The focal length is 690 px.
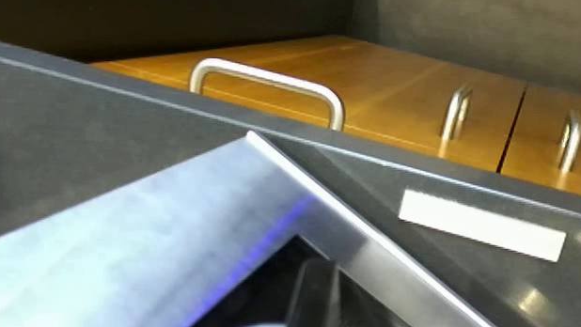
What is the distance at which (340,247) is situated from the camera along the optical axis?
29.5 cm

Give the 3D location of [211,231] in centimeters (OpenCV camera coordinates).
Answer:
(-2.7, 2.4, 24.4)

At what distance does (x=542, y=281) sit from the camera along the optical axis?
309 mm

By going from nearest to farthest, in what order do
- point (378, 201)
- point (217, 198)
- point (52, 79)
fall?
point (217, 198)
point (378, 201)
point (52, 79)

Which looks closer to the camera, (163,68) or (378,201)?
(378,201)

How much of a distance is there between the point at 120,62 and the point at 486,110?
35.2 centimetres

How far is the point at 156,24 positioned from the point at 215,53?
0.109m

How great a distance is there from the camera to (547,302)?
31.0cm

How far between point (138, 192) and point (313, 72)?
0.507 meters

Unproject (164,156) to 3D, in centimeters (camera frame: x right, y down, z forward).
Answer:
(-6.4, -0.3, 37.6)

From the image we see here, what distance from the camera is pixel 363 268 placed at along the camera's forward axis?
30.4 centimetres

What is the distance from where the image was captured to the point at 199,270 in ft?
0.727

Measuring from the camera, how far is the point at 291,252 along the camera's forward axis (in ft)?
0.869

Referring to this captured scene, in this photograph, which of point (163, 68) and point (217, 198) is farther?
point (163, 68)

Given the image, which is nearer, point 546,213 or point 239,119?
point 546,213

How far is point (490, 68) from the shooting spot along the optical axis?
1.142 m

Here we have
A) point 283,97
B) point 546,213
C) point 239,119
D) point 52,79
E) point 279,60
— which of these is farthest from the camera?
point 279,60

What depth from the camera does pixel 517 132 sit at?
0.617m

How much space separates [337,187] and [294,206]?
0.155ft

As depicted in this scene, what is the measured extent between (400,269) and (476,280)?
4.3cm

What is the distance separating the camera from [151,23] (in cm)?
63.3

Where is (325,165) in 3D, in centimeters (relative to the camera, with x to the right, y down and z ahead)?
(1.8, 0.1, 33.9)

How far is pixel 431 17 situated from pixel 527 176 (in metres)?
0.755
